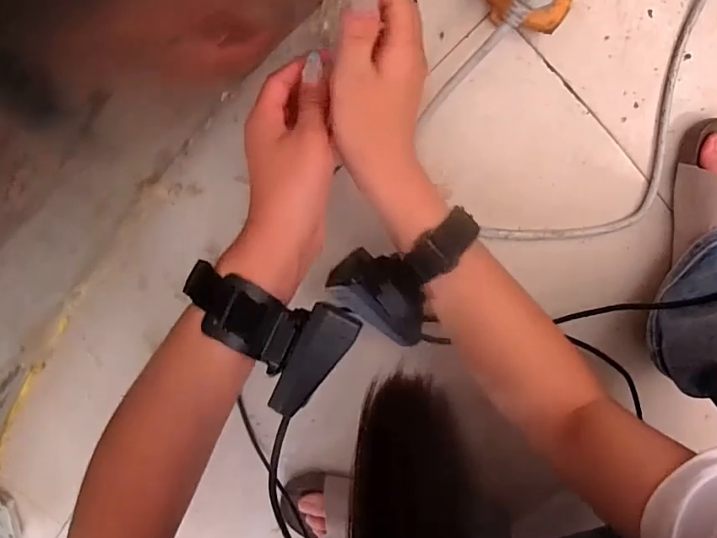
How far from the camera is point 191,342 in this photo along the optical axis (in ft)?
0.860

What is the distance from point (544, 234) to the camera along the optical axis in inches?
16.01

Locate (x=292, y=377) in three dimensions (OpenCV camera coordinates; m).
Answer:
(-0.039, 0.062, 0.295)

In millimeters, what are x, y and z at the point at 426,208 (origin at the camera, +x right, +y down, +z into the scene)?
(42, -37, 318)

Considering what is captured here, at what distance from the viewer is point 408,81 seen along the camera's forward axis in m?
0.290

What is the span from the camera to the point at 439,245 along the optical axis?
0.308 m

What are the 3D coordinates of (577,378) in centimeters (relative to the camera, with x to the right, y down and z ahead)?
(13.8, 7.2, 30.8)

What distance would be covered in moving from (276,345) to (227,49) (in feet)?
0.579

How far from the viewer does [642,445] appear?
0.258 metres

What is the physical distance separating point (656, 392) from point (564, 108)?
0.294 metres

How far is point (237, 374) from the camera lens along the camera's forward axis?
280mm

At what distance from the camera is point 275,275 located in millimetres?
284

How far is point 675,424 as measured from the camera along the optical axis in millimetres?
435

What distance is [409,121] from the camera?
0.989 ft

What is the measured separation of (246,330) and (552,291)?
271 mm
